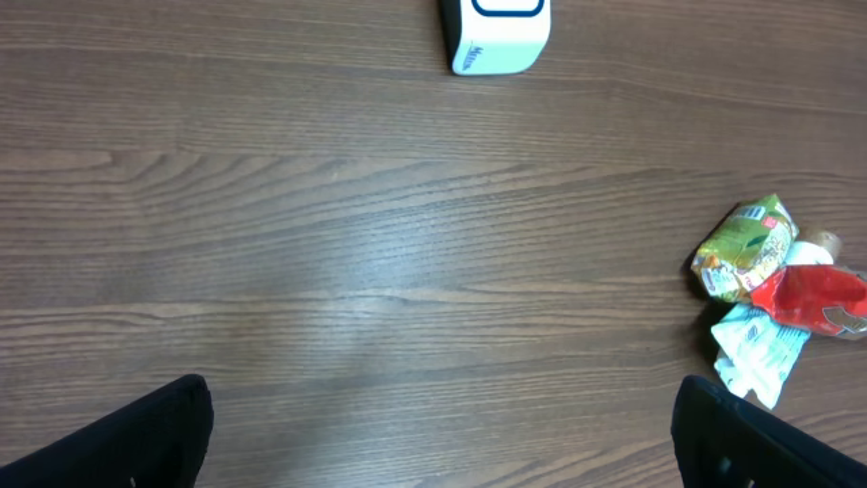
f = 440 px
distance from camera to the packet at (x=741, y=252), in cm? ~44.7 cm
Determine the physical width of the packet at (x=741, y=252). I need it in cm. ~7.4 cm
